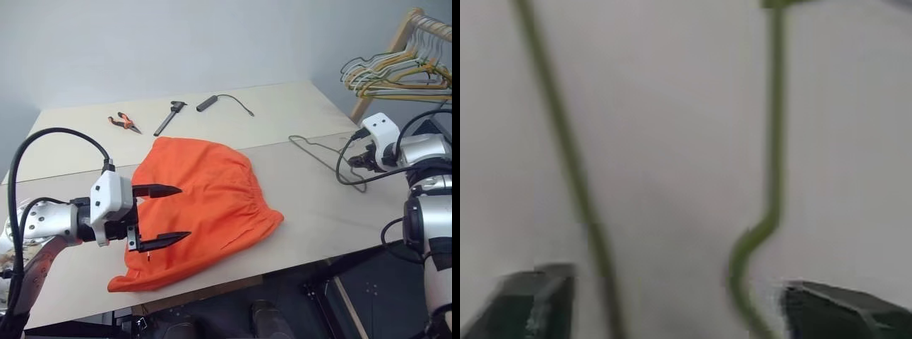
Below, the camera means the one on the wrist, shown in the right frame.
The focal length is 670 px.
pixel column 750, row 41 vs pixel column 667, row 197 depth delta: 3.1 cm
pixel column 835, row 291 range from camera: 9.4 cm
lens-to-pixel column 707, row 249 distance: 17.9 cm
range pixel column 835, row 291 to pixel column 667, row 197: 9.0 cm
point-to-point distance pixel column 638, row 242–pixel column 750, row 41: 7.6 cm
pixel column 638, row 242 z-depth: 17.2 cm
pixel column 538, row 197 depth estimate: 16.5 cm
